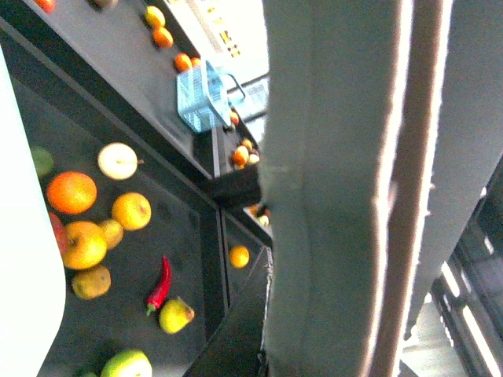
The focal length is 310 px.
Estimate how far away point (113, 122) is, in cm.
68.8
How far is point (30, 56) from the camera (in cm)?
54.6
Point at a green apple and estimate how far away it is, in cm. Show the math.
Pixel: (130, 363)
Edges: (106, 363), (149, 363)
Size in pixels = 149 - 106 = 43 px
Actual size ~ 7.0 cm
Depth = focal length * actual size / size in pixels = 310 * 7.0 / 43 = 50.5 cm
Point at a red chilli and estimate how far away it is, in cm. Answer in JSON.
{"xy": [156, 298], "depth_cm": 68.0}
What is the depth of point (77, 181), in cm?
55.7
